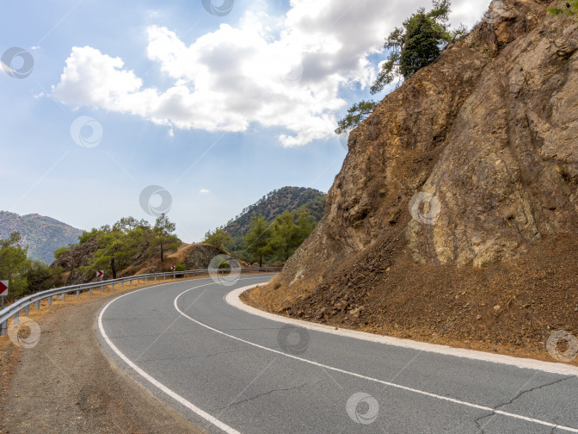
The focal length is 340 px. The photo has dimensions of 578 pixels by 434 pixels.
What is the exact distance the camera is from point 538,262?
1218cm

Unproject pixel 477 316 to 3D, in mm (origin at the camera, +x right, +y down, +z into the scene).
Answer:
(6201, 3279, 11506)

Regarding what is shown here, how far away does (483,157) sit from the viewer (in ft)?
51.7

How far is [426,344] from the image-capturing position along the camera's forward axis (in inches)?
408

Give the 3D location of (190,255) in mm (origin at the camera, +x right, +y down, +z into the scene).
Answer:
(-15400, 5979, 52270)

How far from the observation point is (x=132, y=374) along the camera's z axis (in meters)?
6.90

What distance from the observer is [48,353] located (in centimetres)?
837

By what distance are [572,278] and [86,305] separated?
21.0 meters

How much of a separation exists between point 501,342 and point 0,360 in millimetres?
13154

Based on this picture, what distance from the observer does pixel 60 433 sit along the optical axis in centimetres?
446

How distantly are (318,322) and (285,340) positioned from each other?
433 cm

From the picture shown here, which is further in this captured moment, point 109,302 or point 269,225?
point 269,225

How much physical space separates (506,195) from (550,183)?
151cm

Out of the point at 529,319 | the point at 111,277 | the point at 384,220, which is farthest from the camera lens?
the point at 111,277

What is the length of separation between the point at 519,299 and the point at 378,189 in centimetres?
1114

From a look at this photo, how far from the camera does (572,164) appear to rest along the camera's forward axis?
1318 cm

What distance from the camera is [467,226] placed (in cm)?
1482

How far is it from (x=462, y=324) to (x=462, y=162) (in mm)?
8388

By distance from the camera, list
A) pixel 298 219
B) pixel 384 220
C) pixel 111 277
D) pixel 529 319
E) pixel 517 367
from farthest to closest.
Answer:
1. pixel 298 219
2. pixel 111 277
3. pixel 384 220
4. pixel 529 319
5. pixel 517 367

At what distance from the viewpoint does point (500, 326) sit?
1082cm

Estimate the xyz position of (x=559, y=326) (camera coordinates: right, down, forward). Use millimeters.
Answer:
(7701, 3134, 10075)

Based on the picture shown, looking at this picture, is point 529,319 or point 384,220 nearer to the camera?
point 529,319
